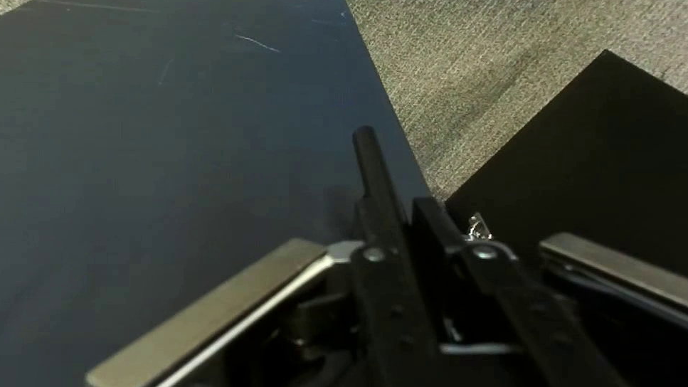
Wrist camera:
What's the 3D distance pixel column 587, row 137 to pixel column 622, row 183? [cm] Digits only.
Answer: 9.7
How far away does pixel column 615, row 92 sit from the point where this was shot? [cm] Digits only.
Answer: 67.0
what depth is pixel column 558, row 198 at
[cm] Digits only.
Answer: 66.2
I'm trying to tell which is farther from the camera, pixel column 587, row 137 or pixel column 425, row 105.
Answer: pixel column 425, row 105
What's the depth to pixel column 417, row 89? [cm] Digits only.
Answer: 82.6
